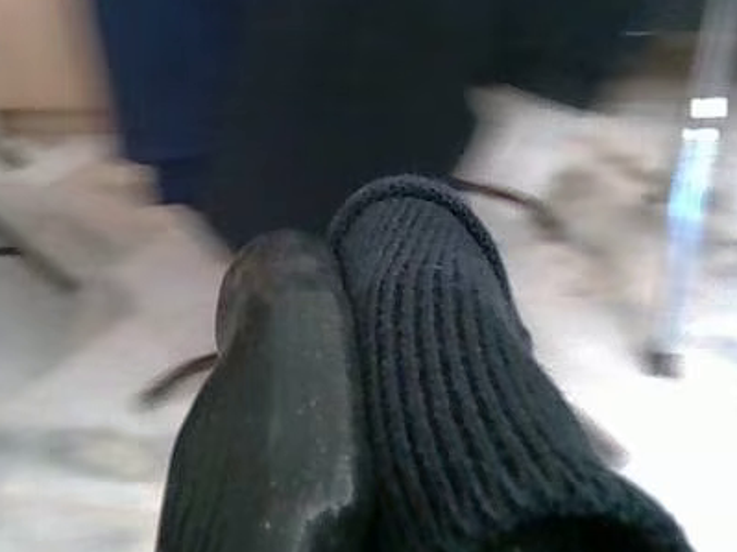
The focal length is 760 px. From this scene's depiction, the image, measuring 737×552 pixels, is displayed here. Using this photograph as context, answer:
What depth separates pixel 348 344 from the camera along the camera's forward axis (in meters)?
0.069

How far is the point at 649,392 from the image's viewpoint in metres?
1.069

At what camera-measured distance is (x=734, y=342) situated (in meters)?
1.126

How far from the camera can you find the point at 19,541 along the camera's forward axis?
36.08 inches

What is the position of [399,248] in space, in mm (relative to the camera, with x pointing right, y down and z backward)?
(3, -3, -79)

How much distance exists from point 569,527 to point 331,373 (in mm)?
23

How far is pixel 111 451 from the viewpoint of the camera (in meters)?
1.011

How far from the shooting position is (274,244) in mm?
86

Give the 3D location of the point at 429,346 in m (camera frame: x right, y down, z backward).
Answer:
(0.005, 0.006, -0.065)

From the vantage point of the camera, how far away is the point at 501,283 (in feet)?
0.284

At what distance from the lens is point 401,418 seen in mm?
63

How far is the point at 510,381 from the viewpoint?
65 mm

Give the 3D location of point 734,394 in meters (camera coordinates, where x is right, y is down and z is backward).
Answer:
(0.483, 0.155, -1.061)
